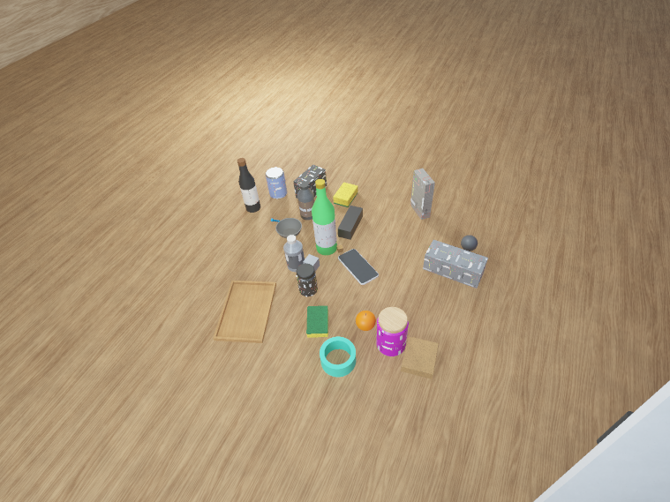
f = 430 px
farther of the spot at (275, 171) and the jar at (306, 280):
The spot at (275, 171).
range to the tray at (245, 311):
1.39m.
farther from viewpoint the bottle at (248, 187) vs the spot at (399, 66):
The spot at (399, 66).
the can at (276, 183) distance to camera:
1.70m.
the spot at (48, 314) depth from viewpoint:
1.43m.
the spot at (304, 247) depth from viewpoint:
1.58m.
